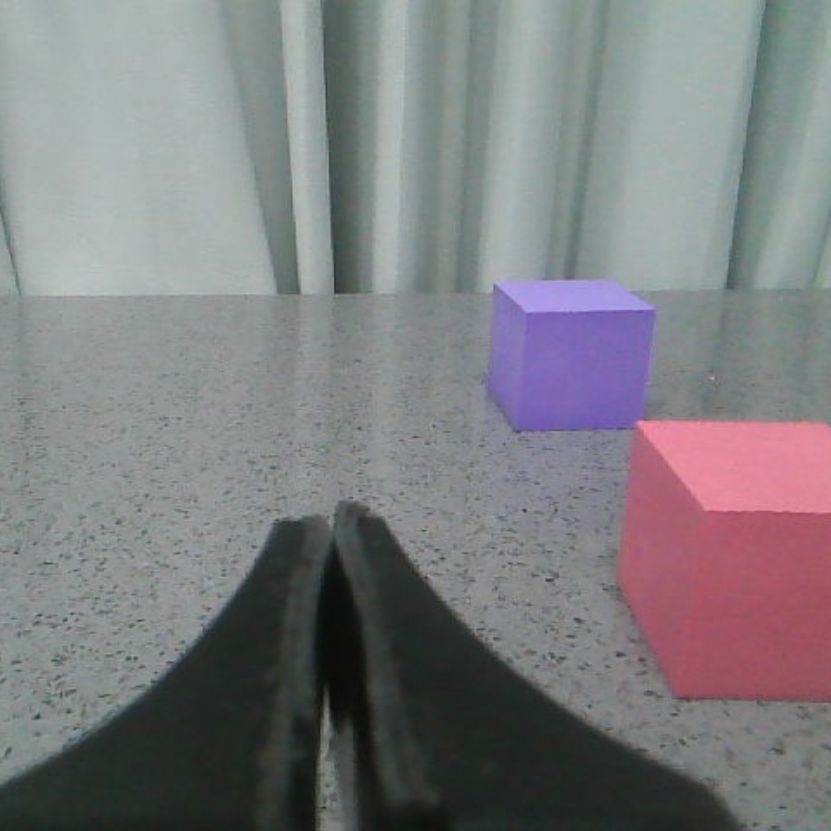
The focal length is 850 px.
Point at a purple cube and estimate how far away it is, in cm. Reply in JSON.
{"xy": [568, 352], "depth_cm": 39.4}
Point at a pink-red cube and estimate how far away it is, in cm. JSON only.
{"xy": [753, 554], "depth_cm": 21.9}
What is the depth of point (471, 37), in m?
0.644
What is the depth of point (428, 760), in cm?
6.2
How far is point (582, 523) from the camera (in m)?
0.325
